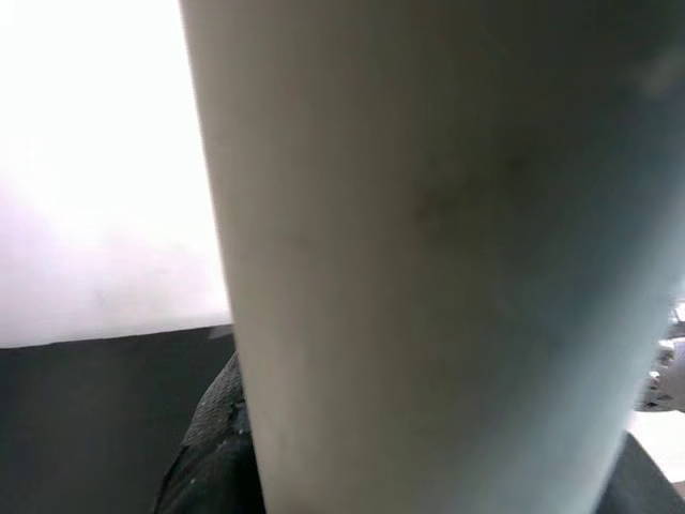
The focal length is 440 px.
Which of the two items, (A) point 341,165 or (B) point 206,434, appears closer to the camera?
(A) point 341,165

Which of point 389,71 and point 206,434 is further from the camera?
point 206,434

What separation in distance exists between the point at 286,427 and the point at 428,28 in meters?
0.050

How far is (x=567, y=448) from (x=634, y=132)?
3.7 centimetres

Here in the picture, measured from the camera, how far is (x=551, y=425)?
5.0 cm

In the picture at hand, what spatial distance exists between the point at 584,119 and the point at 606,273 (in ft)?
0.050

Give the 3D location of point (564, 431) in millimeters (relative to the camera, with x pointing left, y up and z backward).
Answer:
(-26, -20, -51)

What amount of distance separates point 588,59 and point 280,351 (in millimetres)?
44

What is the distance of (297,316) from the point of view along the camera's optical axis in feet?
0.165

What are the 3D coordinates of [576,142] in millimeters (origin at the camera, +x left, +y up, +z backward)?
(-20, 10, -38)

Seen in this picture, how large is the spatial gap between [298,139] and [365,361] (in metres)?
0.024

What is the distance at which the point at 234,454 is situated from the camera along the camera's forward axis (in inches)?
2.52

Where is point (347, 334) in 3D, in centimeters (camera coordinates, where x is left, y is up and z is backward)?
(0.0, -0.8, -4.7)

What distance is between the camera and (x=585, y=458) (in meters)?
0.055

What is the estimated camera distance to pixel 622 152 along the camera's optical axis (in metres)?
0.039

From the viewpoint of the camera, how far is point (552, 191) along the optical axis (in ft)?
0.128

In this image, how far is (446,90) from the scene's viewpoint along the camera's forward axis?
0.121ft

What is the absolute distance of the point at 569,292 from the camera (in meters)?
0.043

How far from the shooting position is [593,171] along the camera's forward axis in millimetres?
39

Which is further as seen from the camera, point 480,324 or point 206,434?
point 206,434
